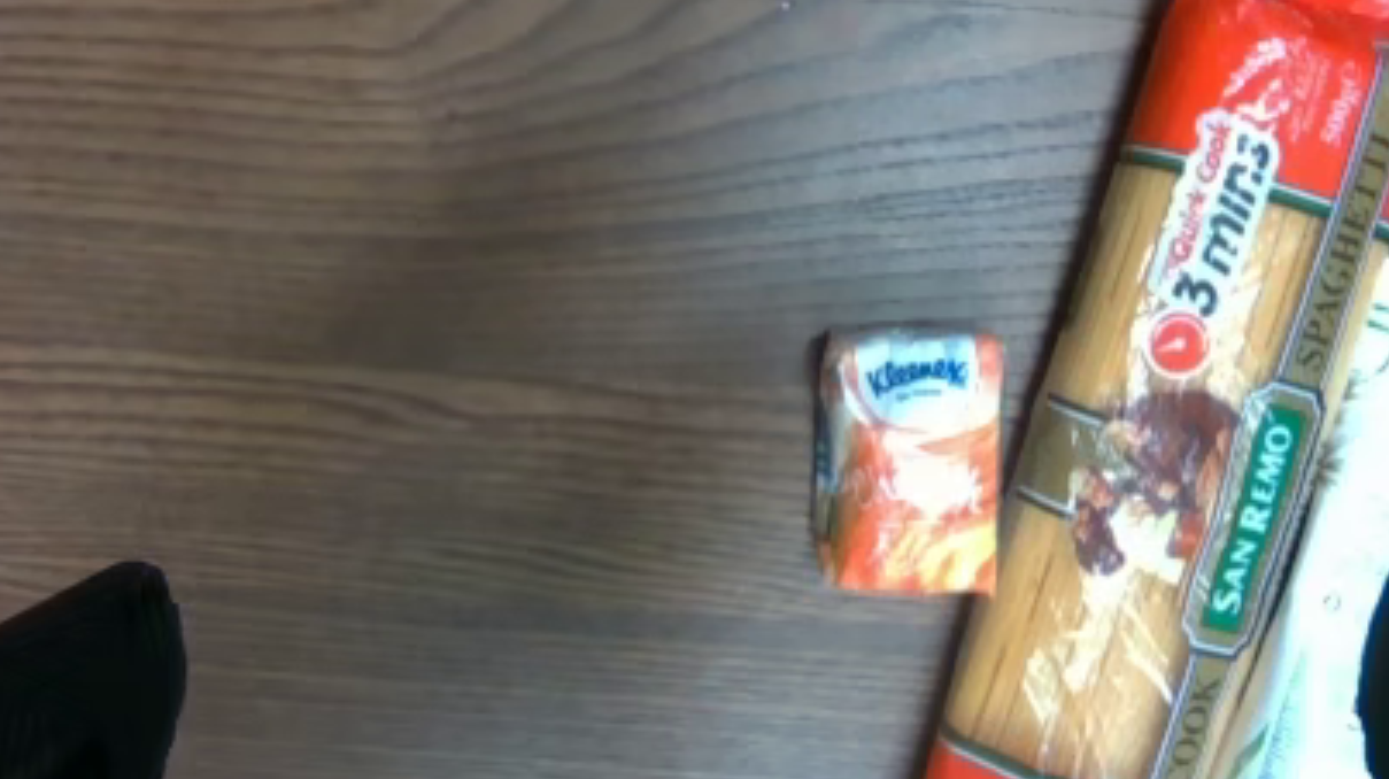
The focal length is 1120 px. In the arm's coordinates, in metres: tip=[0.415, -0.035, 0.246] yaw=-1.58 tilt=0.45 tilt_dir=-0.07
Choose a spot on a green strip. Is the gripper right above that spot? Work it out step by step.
Green strip: pixel (990, 760)
Where the gripper would land: (721, 342)
Gap right in the image ≈ 0.080 m
Gap up in the image ≈ -0.118 m
Image right, in the arm's axes = (cos(yaw), sin(yaw)) = (cos(-1.58), sin(-1.58)) = (-0.009, -1.000)
Image up, in the arm's axes = (-sin(yaw), cos(yaw)) = (1.000, -0.009)
Move = gap right × image right + gap up × image up = 0.080 × (-0.009, -1.000) + (-0.118) × (1.000, -0.009) = (-0.119, -0.079) m
New position = tip + move = (0.415, -0.035) + (-0.119, -0.079) = (0.296, -0.114) m
Length of the move = √((-0.119)² + (-0.079)²) = 0.143 m
Lined up (within 0.02 m)? 0.143 ≥ 0.02, so no
